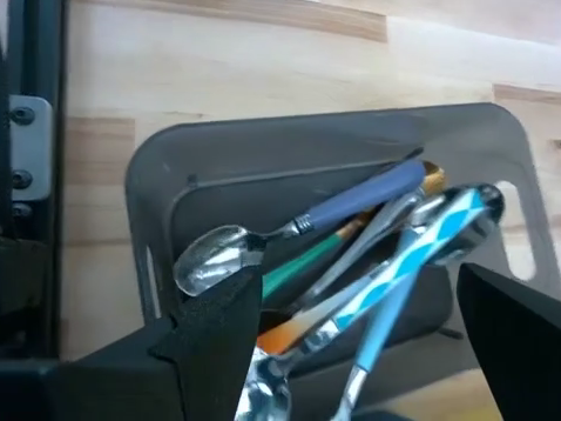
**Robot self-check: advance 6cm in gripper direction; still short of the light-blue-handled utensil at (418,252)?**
yes

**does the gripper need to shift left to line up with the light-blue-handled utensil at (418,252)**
no

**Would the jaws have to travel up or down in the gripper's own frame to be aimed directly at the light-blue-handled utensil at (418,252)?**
down

